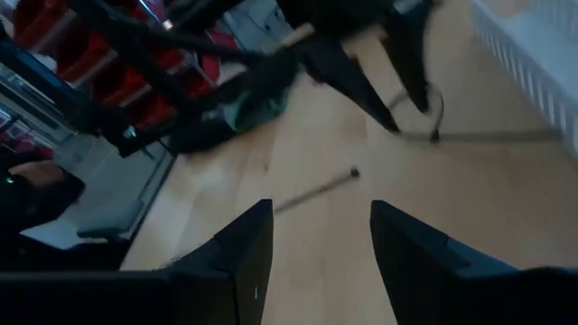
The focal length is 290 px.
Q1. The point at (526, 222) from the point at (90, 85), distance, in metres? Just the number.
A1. 2.907

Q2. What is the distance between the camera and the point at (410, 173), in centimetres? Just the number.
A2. 25.3

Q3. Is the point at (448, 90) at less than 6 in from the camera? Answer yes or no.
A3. No

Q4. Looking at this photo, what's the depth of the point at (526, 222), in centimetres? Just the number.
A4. 18.3

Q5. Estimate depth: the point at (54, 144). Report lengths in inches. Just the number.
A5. 145.0

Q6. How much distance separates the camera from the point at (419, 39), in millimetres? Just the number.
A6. 213

